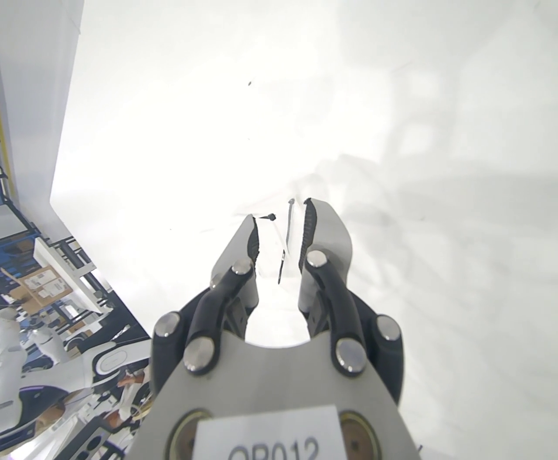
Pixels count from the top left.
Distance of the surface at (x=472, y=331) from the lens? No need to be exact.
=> Around 14 centimetres
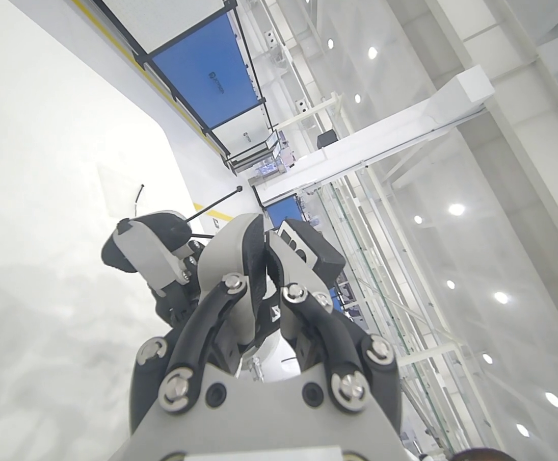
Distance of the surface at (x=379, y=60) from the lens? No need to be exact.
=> Around 319 centimetres
